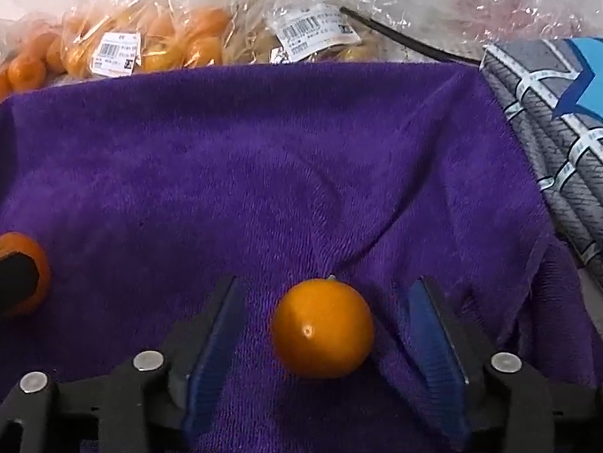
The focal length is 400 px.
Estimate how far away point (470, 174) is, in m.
0.172
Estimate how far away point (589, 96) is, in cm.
16.7
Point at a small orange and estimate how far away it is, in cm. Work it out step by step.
Position in the image: (321, 322)
Edges: (270, 328), (373, 328)
Size in pixels = 373 − 270 = 103 px
Real size ≈ 3.3 cm
Distance from the camera = focal length × real size / size in pixels = 400 × 3.3 / 103 = 12.8 cm
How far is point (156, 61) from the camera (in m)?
0.261
